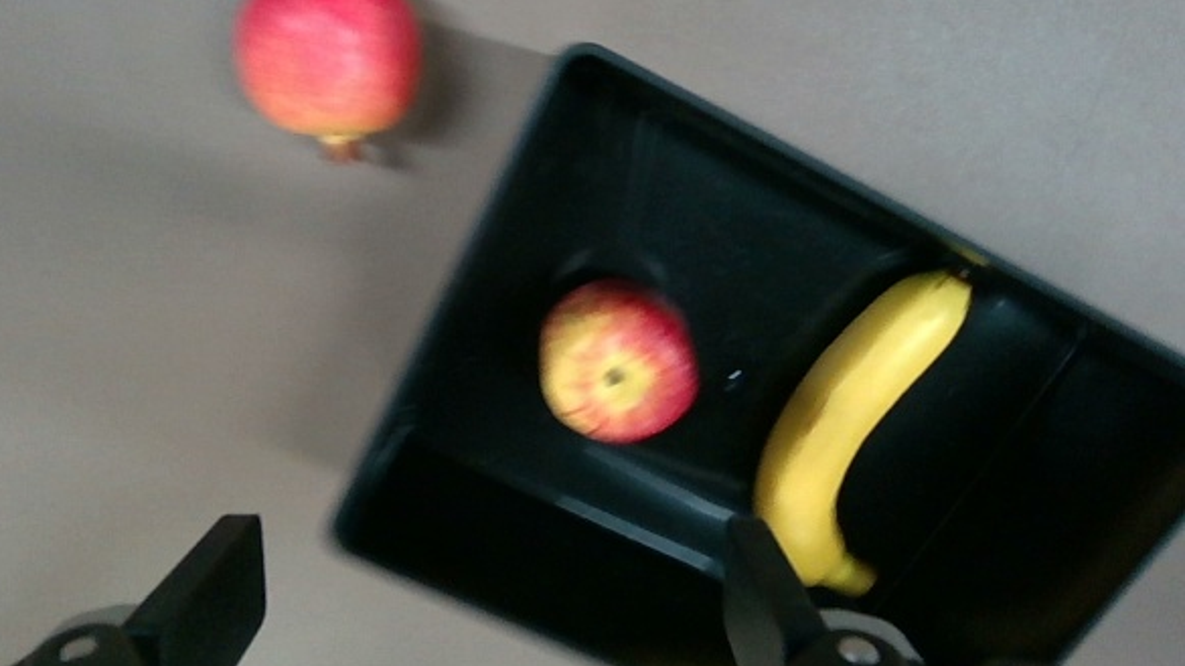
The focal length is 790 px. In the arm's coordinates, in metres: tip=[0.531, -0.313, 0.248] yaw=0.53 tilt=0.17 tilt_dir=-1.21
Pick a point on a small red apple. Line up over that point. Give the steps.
Small red apple: pixel (620, 371)
Spot straight below the gripper: (536, 264)
Offset right in the image ≈ 0.039 m
Offset up in the image ≈ -0.032 m
Image right, in the arm's axes = (cos(yaw), sin(yaw)) = (cos(0.53), sin(0.53)) = (0.863, 0.506)
Image up, in the arm's axes = (-sin(yaw), cos(yaw)) = (-0.506, 0.863)
Move = offset right × image right + offset up × image up = 0.039 × (0.863, 0.506) + (-0.032) × (-0.506, 0.863) = (0.050, -0.008) m
New position = tip + move = (0.531, -0.313) + (0.050, -0.008) = (0.581, -0.321) m
Distance to move = √(0.050² + (-0.008)²) = 0.051 m
Lined up before the move (within 0.02 m)? 0.051 ≥ 0.02, so no
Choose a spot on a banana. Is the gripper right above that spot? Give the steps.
Banana: pixel (894, 341)
Spot straight below the gripper: (536, 264)
Offset right in the image ≈ 0.170 m
Offset up in the image ≈ -0.030 m
Image right, in the arm's axes = (cos(yaw), sin(yaw)) = (cos(0.53), sin(0.53)) = (0.863, 0.506)
Image up, in the arm's axes = (-sin(yaw), cos(yaw)) = (-0.506, 0.863)
Move = offset right × image right + offset up × image up = 0.170 × (0.863, 0.506) + (-0.030) × (-0.506, 0.863) = (0.162, 0.060) m
New position = tip + move = (0.531, -0.313) + (0.162, 0.060) = (0.693, -0.253) m
Distance to move = √(0.162² + 0.060²) = 0.173 m
Lined up (within 0.02 m)? 0.173 ≥ 0.02, so no
